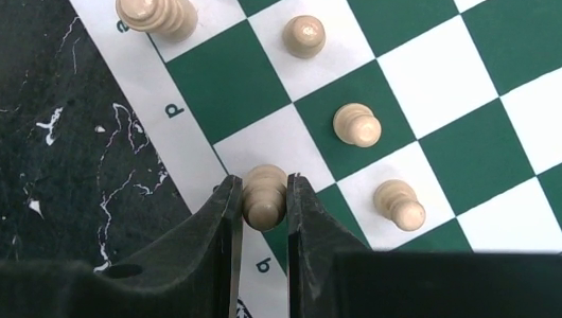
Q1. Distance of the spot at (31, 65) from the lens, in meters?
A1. It's about 0.180 m away.

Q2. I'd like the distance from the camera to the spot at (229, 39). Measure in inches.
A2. It's 6.9 in away.

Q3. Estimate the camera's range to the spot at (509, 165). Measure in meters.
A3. I'd say 0.186 m.

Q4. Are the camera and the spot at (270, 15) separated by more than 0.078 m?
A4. Yes.

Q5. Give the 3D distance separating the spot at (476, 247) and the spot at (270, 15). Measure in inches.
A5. Looks like 5.0 in.

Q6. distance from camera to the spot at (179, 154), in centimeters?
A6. Somewhere near 18.5 cm.

